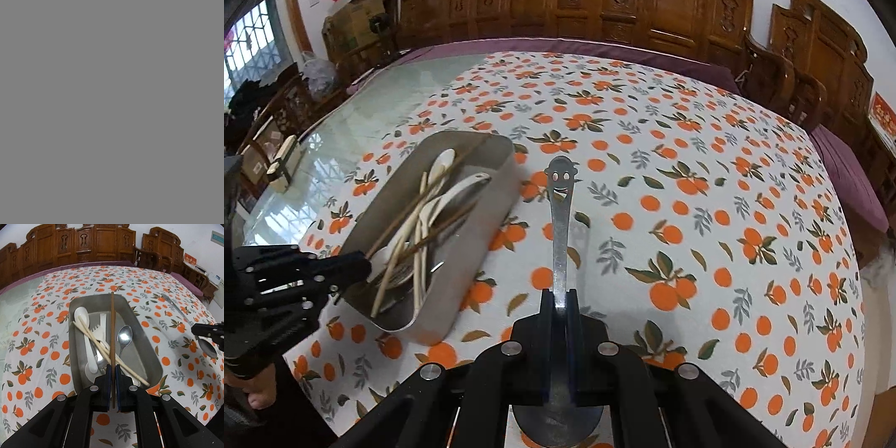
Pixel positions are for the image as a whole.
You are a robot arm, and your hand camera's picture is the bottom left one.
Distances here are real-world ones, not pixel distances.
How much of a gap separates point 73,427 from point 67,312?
0.892 ft

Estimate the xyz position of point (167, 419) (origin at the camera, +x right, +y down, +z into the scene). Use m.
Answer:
(0.035, 0.052, 0.044)

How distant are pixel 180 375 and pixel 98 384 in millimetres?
189

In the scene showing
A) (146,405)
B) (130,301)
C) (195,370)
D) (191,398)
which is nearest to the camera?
(146,405)

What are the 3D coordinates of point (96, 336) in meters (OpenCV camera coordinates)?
(-0.028, 0.000, 0.195)

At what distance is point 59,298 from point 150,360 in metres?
0.319

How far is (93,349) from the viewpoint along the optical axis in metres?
0.192

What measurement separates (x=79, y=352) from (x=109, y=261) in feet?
3.902

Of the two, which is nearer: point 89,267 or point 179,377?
point 179,377

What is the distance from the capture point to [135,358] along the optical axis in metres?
0.198

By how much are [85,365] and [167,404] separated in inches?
6.04

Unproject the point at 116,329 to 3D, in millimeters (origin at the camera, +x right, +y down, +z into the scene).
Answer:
(11, -15, 238)

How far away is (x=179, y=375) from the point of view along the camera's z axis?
0.180m

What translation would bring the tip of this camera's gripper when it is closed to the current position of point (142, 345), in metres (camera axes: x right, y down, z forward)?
(0.053, -0.025, 0.059)

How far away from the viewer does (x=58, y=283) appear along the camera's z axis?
1.245ft

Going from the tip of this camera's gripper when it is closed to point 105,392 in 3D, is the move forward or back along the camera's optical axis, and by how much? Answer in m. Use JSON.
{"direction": "back", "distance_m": 0.053}

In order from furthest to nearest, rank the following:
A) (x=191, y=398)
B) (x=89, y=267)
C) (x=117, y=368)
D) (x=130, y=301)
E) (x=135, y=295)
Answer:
1. (x=89, y=267)
2. (x=135, y=295)
3. (x=130, y=301)
4. (x=191, y=398)
5. (x=117, y=368)

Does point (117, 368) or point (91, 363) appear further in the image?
point (91, 363)

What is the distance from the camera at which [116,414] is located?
135 mm

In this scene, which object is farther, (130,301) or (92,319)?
(130,301)

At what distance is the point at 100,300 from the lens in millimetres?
240

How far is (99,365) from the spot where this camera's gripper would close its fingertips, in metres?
0.049

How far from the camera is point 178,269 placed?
111.5cm

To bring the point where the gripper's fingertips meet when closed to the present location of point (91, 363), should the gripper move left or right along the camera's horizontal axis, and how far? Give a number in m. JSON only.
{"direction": "left", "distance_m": 0.035}

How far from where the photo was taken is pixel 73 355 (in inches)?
6.15

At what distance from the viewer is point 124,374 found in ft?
0.570

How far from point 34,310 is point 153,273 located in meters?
0.670
